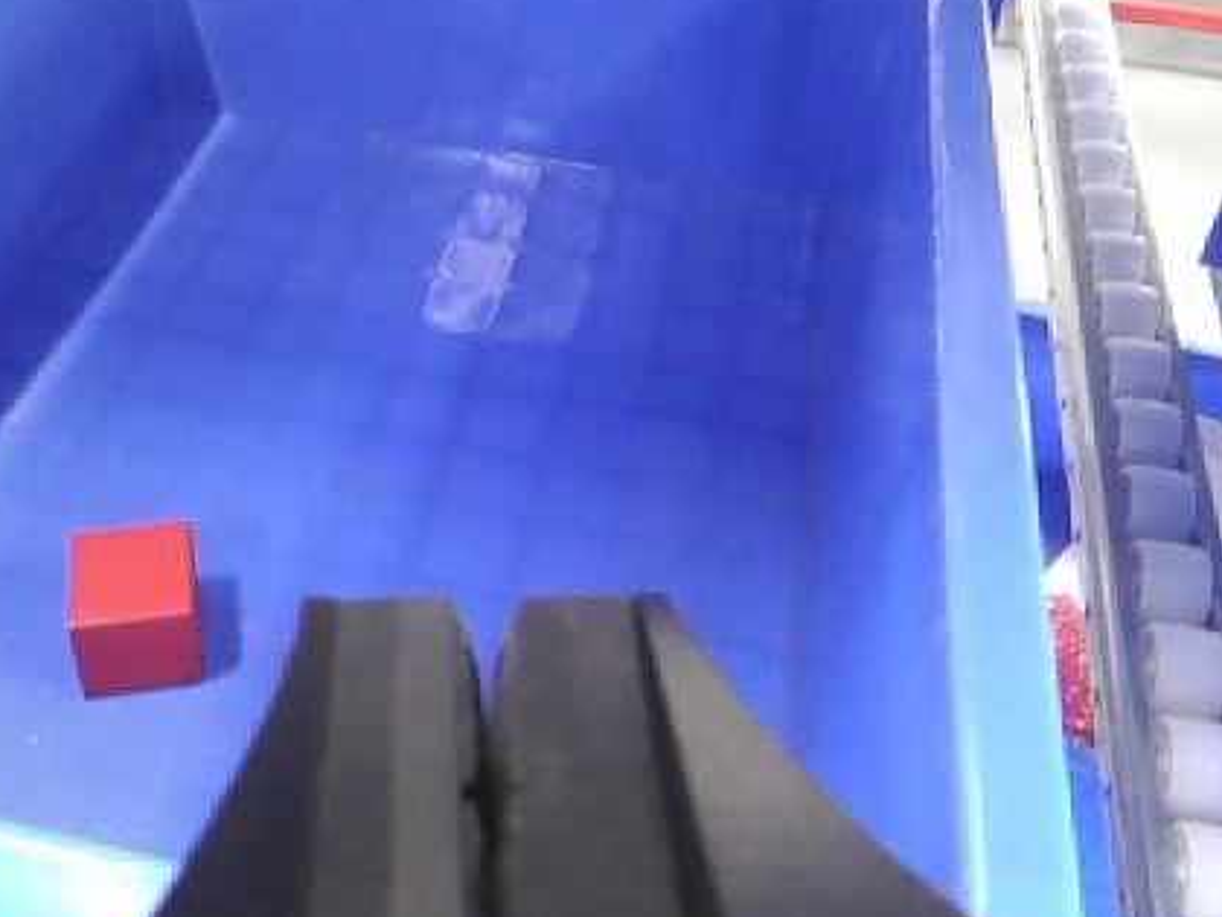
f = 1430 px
**Would you mind estimating how wide the red cube is?
(1) 6.3 cm (2) 2.1 cm (3) 3.6 cm**
(3)

**the depth at the bin?
(1) 58.7 cm (2) 34.0 cm (3) 19.7 cm**
(2)

